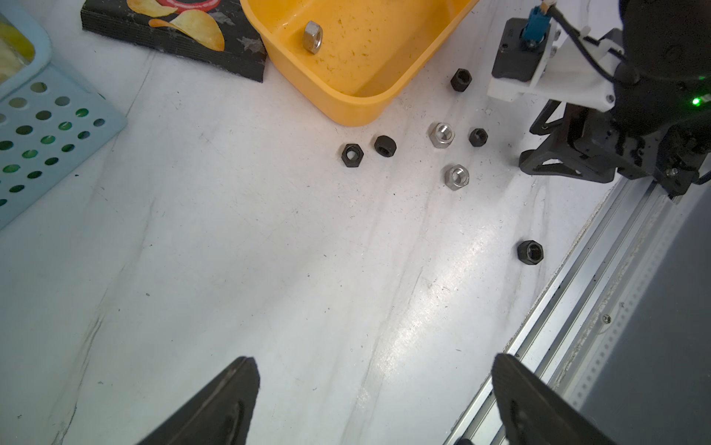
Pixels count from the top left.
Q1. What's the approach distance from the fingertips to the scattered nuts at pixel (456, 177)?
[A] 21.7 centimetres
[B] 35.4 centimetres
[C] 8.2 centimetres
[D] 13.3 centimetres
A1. A

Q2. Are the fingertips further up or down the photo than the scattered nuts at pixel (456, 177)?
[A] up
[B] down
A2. B

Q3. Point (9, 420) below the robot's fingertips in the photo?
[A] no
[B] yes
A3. B

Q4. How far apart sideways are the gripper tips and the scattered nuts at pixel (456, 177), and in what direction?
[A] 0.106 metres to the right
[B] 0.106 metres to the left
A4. A

